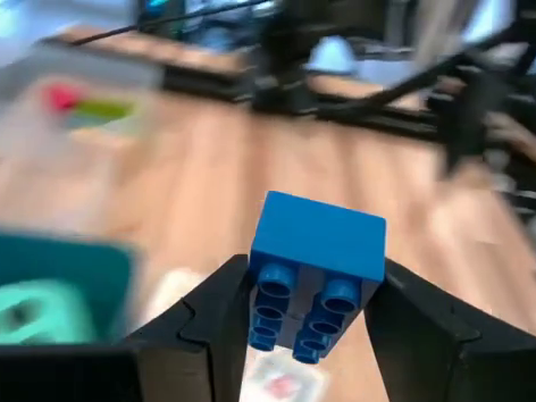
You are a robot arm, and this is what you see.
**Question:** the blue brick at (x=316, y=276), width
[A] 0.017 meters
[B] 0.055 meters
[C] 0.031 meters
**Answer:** C

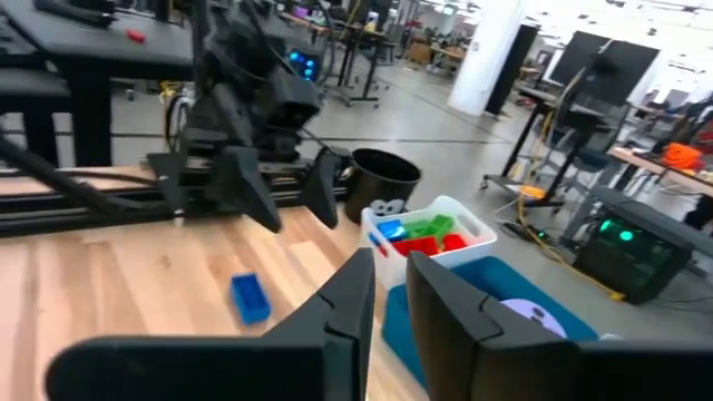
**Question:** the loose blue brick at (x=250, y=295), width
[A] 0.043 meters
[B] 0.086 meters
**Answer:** A

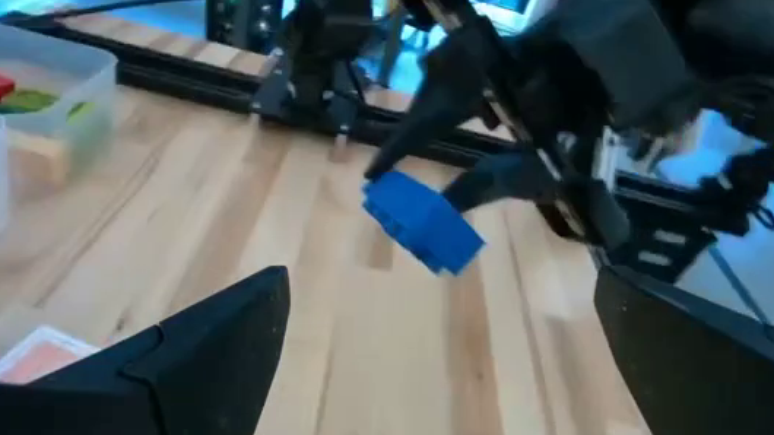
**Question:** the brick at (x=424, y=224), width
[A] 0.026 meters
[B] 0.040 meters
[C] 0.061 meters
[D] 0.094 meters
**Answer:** A

